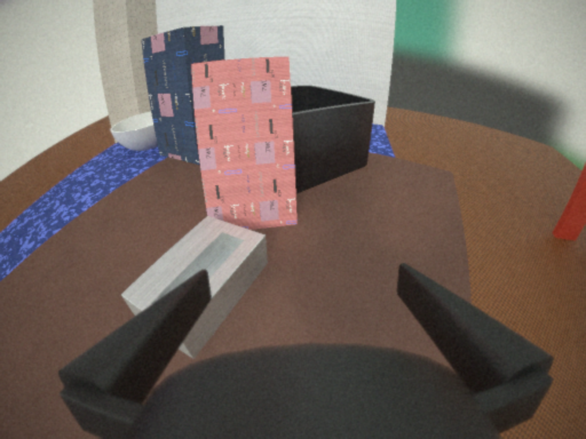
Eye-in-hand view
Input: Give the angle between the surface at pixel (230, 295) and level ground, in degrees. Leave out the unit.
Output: 90
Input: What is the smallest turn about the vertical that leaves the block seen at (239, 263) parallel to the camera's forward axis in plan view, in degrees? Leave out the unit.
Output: 25
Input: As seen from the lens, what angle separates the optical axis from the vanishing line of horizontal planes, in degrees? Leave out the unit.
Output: 37
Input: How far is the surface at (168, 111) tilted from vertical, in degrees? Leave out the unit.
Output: 0
